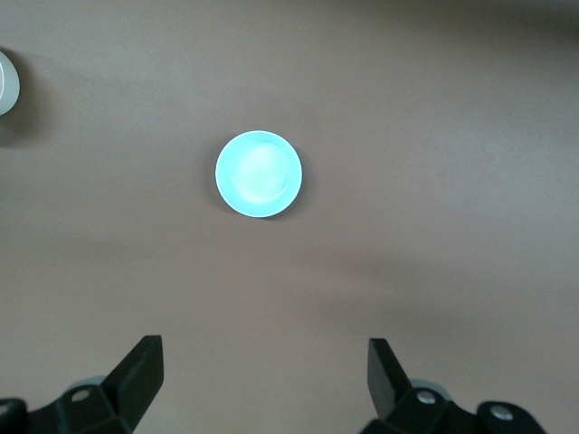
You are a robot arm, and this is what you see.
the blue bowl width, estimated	12.5 centimeters
